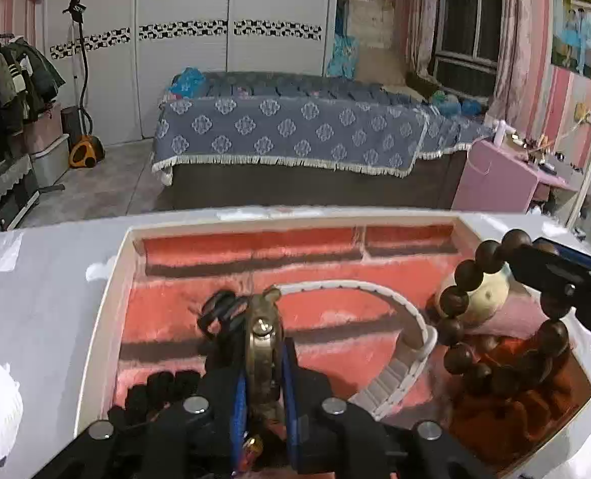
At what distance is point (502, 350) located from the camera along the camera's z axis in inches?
6.41

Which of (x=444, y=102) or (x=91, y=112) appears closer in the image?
(x=444, y=102)

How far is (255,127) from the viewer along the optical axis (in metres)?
1.233

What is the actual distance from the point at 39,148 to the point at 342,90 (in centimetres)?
265.4

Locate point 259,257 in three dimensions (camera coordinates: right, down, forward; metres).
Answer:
(-0.031, 0.015, 0.267)

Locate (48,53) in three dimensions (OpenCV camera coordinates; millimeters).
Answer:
(-2389, -1986, 1960)

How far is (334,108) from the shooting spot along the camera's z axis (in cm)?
128.0

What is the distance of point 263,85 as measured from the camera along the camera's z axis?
8.558 feet

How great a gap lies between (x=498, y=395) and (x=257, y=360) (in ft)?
0.455

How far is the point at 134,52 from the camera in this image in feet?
7.705

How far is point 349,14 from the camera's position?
108.14 inches

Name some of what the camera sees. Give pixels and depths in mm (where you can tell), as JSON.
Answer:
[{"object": "jewelry box", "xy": [96, 337], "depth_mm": 144}, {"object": "gray tablecloth", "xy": [10, 312], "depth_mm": 170}, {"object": "watch", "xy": [263, 337], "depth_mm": 96}, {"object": "white strap", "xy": [402, 317]}]

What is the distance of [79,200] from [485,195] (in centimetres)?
262.4

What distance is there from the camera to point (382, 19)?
282.8 cm

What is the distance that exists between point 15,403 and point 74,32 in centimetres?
345.8

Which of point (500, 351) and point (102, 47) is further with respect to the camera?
point (102, 47)

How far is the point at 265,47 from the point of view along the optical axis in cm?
272.3

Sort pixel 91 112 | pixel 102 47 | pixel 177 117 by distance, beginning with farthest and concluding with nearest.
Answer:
pixel 91 112 > pixel 102 47 > pixel 177 117
